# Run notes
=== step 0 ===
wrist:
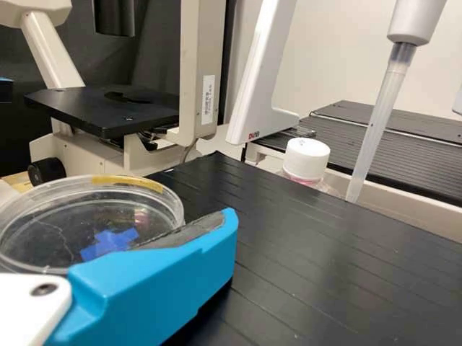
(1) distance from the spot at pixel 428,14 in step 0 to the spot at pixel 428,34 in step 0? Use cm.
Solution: approx 1.3 centimetres
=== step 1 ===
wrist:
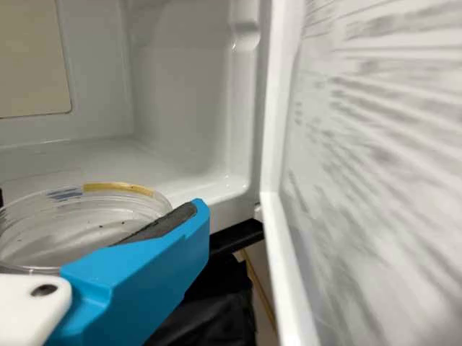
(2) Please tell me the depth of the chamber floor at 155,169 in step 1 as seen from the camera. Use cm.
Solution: About 37.0 centimetres.
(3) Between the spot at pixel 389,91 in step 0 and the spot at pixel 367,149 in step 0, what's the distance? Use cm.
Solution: Estimated: 4.8 centimetres.
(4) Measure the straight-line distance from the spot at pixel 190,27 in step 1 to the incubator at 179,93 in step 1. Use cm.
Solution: Approximately 7.0 centimetres.
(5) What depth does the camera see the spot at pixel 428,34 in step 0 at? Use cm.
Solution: I'd estimate 23.6 centimetres.
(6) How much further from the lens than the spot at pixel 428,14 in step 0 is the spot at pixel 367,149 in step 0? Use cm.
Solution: The spot at pixel 367,149 in step 0 is 4.0 centimetres farther back.
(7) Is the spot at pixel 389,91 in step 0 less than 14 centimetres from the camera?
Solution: nope
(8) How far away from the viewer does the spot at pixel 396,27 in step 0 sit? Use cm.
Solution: 24.1 centimetres.
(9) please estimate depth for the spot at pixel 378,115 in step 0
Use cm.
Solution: It's roughly 26.4 centimetres from the lens.
